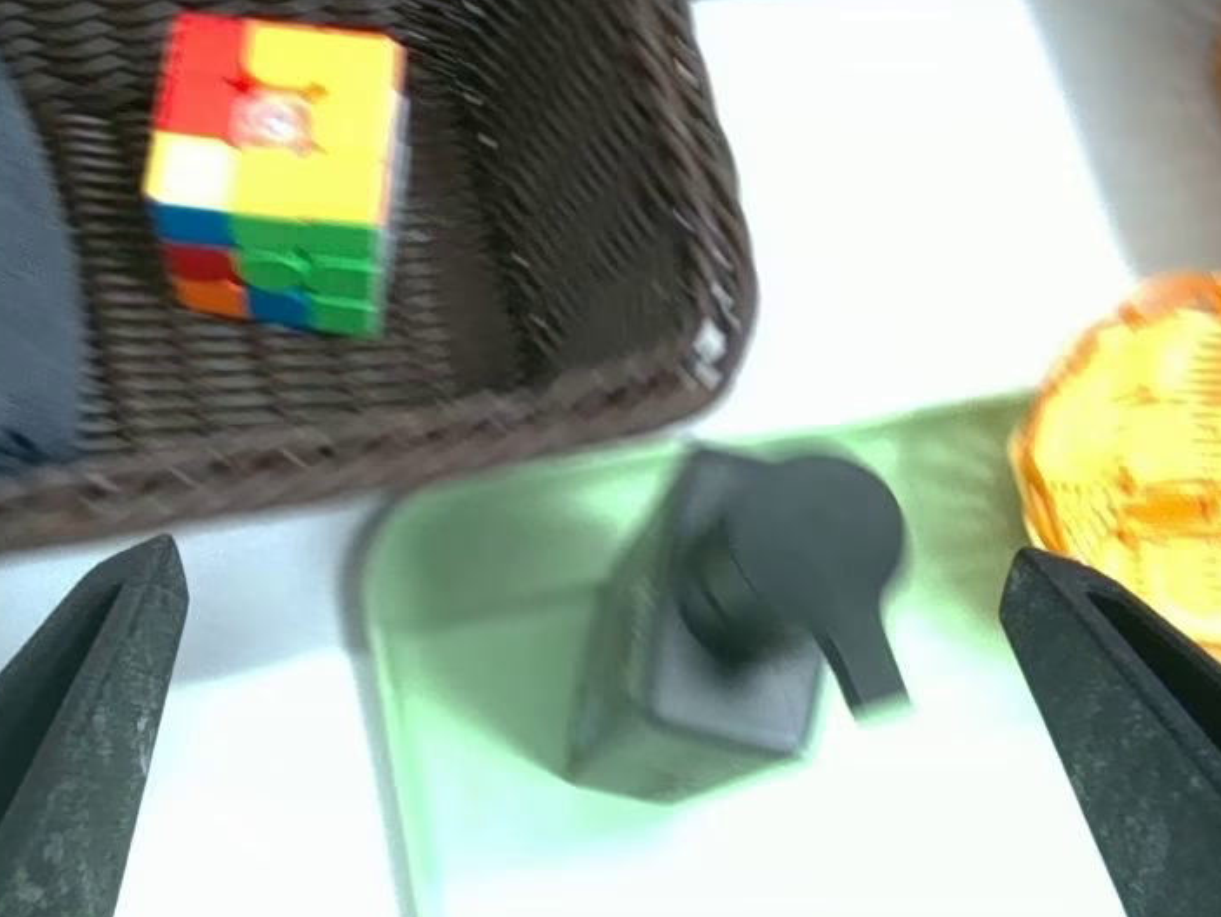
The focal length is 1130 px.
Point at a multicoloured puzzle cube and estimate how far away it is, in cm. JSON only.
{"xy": [277, 124], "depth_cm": 27.7}
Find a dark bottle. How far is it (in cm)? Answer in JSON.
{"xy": [750, 582], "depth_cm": 18.5}
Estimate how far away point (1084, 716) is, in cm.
10.8
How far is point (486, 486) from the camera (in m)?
0.325
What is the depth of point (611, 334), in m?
0.286
